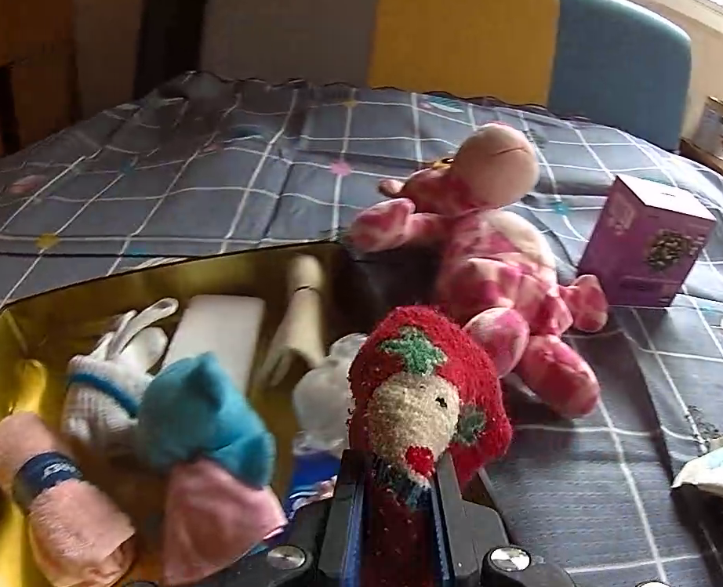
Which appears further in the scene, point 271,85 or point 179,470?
point 271,85

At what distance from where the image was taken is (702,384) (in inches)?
13.89

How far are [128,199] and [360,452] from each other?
52.3cm

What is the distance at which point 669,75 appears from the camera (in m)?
0.88

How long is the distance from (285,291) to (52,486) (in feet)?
0.72

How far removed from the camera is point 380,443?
10.5cm

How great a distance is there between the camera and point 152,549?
0.21 meters

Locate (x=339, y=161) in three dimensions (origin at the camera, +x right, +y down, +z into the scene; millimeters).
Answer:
(-31, -178, 632)

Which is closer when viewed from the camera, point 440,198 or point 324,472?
point 324,472

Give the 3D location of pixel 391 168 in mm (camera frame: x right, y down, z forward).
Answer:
(38, -165, 622)

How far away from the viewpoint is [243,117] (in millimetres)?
734

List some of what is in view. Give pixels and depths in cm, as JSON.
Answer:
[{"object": "blue plush", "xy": [204, 418], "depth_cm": 21.1}, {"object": "red strawberry plush toy", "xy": [426, 409], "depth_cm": 11.0}, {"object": "rolled pink towel", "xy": [59, 519], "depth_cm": 18.2}, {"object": "white bunny", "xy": [114, 371], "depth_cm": 25.1}]

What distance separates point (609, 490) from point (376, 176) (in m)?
0.46

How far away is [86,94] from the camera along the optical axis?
1.18m

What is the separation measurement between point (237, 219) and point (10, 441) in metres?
0.32

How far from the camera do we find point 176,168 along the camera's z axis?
23.05 inches

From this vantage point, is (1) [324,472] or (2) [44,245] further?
(2) [44,245]

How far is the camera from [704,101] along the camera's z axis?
3.712ft
